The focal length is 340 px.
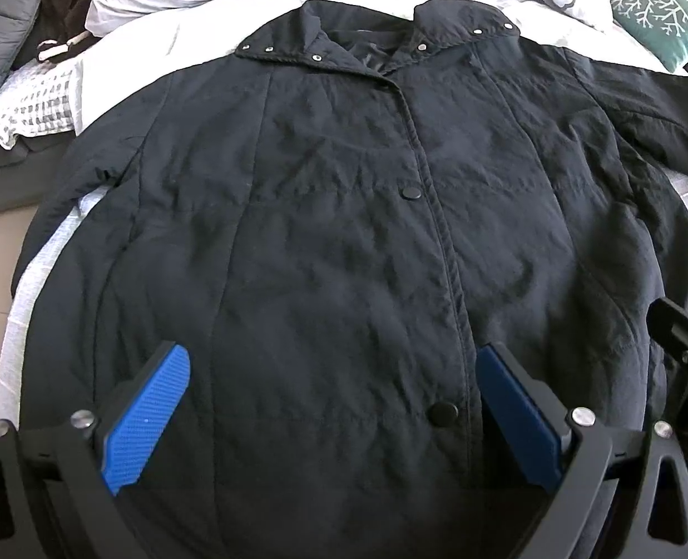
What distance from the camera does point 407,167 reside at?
0.275 metres

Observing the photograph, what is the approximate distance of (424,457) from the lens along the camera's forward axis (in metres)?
0.166

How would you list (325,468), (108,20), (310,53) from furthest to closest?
(108,20) → (310,53) → (325,468)

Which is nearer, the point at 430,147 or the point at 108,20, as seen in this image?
the point at 430,147

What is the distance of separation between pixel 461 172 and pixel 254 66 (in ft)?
0.966

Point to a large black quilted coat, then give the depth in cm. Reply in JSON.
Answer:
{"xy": [345, 231], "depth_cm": 23.8}

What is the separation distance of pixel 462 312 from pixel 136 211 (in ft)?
0.897

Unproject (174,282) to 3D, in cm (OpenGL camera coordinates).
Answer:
(-11.9, -0.4, -22.1)

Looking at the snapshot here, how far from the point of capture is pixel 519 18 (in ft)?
1.507

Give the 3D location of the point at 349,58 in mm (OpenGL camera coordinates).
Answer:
(8, 263, -349)

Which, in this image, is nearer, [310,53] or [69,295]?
[69,295]

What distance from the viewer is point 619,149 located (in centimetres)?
26.3

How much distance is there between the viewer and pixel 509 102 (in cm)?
30.3

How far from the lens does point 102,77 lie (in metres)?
0.428

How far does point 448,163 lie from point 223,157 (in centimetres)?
20.3

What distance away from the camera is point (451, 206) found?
0.261 meters

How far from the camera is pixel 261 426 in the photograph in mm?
176

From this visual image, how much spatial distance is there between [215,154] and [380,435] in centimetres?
27.0
